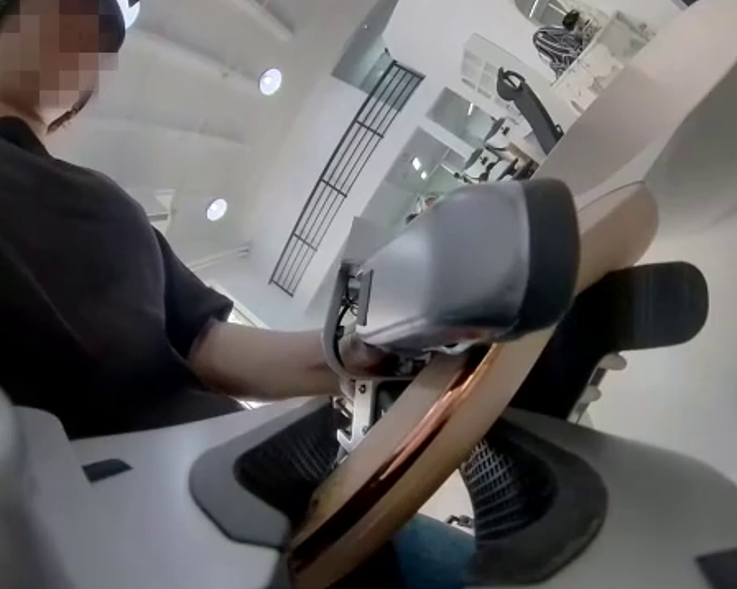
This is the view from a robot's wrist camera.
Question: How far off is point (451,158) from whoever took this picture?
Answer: 6.09 m

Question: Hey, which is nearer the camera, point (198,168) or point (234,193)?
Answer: point (198,168)

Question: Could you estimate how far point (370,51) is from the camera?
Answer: 4.25 m

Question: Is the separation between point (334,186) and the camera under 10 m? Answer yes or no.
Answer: yes

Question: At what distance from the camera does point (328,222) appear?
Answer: 5.59 m

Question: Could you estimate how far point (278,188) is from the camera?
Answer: 5.64 m

